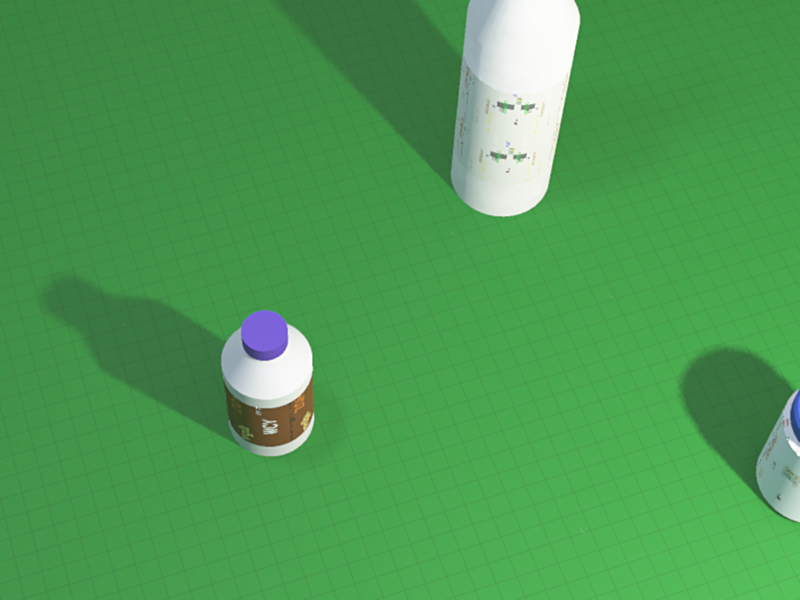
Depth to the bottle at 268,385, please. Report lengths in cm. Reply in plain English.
Roughly 104.1 centimeters.
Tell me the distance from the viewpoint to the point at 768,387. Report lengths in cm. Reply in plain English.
Roughly 115.9 centimeters.
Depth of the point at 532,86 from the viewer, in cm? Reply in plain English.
Roughly 109.4 centimeters from the viewpoint.
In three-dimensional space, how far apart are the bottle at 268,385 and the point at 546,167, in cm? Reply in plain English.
Roughly 29.3 centimeters.
